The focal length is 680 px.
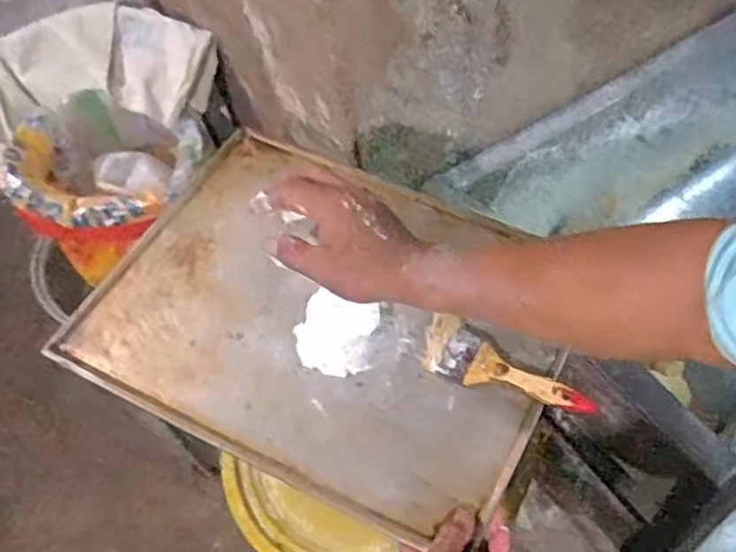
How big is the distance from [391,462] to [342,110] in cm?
43.2

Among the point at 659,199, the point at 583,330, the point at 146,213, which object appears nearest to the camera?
the point at 583,330

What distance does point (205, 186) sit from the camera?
817 mm

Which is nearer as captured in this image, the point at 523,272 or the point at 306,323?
the point at 523,272

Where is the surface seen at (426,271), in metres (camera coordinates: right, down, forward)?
(0.046, -0.004, 0.515)

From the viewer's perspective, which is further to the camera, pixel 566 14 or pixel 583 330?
pixel 566 14

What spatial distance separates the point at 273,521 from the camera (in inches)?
37.27

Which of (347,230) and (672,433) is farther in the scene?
(672,433)

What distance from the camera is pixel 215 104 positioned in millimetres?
1387

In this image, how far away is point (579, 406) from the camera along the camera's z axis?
0.589 metres

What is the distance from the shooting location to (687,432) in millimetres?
682

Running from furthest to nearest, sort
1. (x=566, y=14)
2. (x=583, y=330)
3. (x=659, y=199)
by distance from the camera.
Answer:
(x=659, y=199), (x=566, y=14), (x=583, y=330)

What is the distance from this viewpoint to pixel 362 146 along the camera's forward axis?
857mm

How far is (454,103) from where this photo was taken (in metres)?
0.907

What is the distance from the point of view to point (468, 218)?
725 millimetres

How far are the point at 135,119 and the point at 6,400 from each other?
1.101 m

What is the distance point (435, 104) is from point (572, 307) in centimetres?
48.6

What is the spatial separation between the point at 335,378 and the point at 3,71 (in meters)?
0.858

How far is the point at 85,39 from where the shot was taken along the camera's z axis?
3.909ft

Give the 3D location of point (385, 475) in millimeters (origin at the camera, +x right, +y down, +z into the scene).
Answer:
(18, 175, 604)

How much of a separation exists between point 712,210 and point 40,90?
1.175 meters

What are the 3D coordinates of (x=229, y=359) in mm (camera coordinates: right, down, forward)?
(-127, 81, 691)

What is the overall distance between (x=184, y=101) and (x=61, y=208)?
28.5 cm
